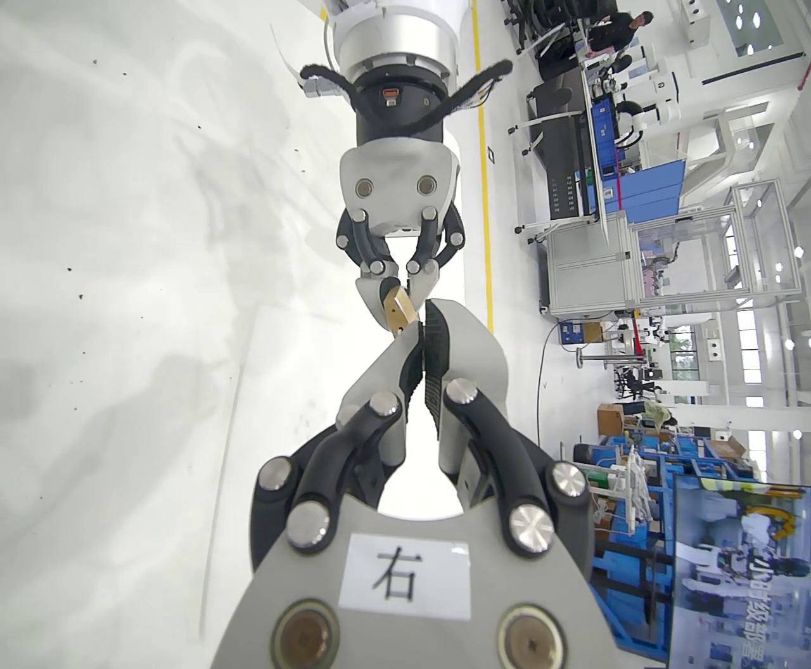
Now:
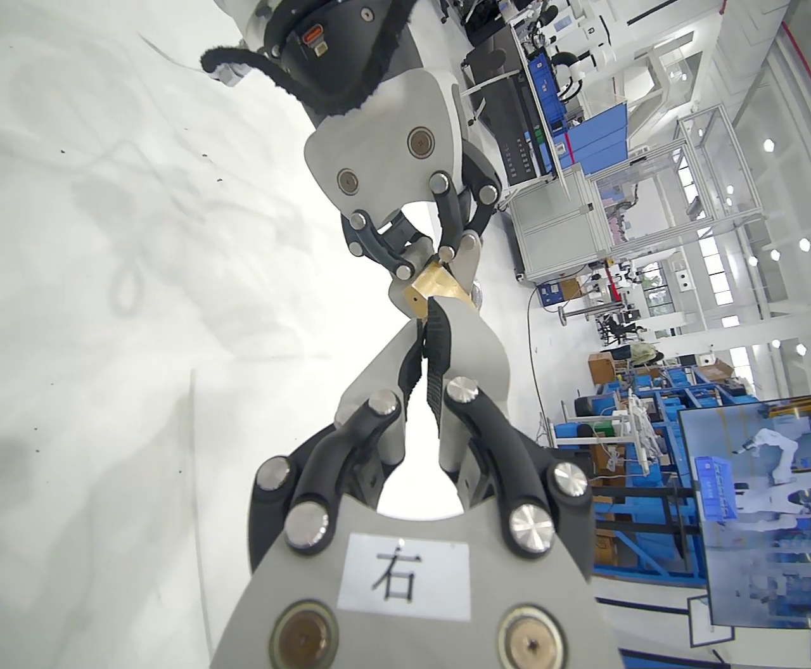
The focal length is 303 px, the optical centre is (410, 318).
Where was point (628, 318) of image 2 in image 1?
[649, 376]
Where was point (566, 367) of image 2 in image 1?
[572, 410]
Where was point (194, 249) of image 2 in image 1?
[268, 217]
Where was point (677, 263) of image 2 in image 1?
[711, 330]
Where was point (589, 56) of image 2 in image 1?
[654, 109]
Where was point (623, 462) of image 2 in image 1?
[610, 517]
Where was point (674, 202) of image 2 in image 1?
[716, 267]
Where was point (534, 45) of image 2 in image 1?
[603, 89]
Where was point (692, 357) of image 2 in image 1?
[707, 430]
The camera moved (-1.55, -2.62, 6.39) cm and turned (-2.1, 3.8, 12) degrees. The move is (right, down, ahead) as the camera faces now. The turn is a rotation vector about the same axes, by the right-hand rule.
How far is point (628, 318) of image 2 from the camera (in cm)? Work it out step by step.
Match in image 1: (649, 376)
Lens distortion: small
Corrected for the turn = (649, 376) rotated by (2.1, -3.8, -12) degrees = (623, 316)
Parallax in x = 623 − 628 = -5 px, too small to triangulate
Depth ≈ 582.0 cm
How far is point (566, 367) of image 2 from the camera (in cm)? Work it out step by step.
Match in image 1: (572, 410)
Lens distortion: small
Corrected for the turn = (572, 410) rotated by (2.1, -3.8, -12) degrees = (560, 363)
Parallax in x = 560 − 566 = -6 px, too small to triangulate
Depth ≈ 401.8 cm
